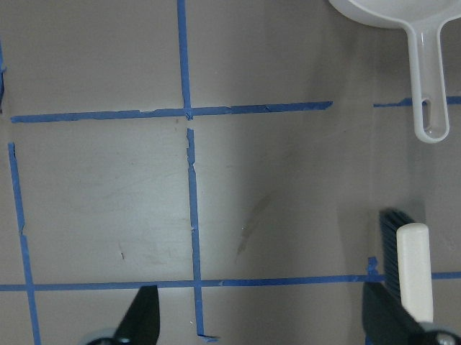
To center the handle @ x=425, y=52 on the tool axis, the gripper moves 193 millimeters to the right and 166 millimeters up.
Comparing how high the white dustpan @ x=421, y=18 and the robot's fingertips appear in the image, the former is higher.
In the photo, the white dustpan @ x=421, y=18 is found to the right of the gripper.
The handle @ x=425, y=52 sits 354 millimeters from the camera.
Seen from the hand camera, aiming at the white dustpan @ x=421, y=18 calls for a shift up.
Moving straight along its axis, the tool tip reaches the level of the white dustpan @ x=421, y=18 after 262 millimeters.
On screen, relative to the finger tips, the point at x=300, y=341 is lower.
